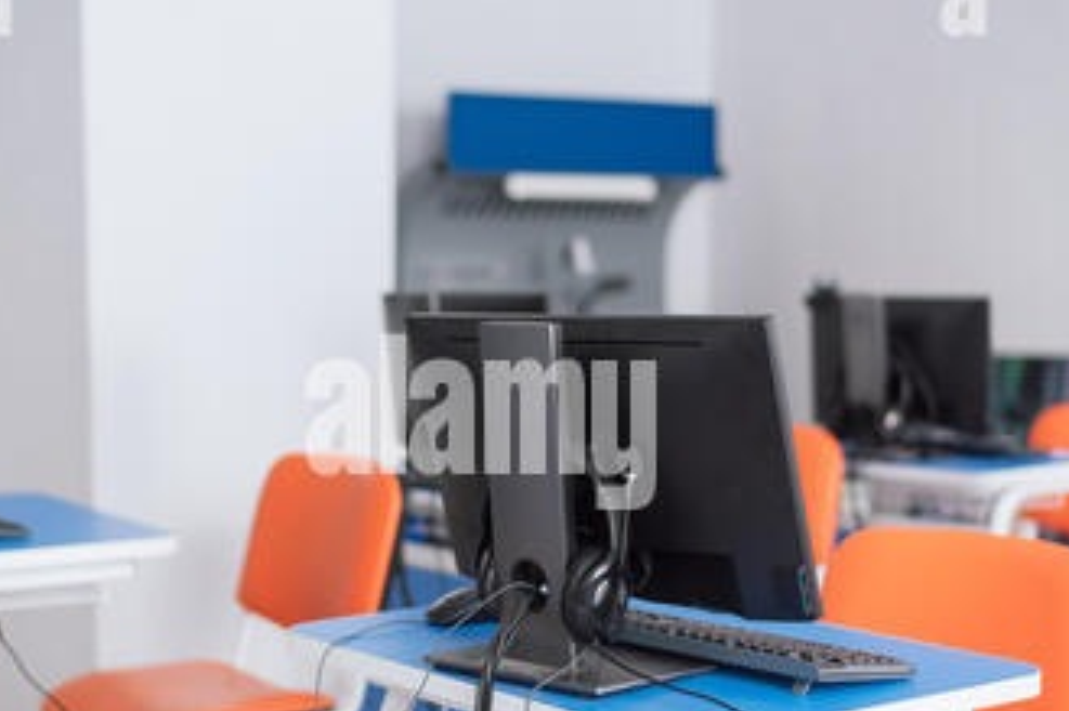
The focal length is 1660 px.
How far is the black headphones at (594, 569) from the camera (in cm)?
179.7
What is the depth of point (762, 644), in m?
1.820
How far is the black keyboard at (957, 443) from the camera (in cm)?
409.8
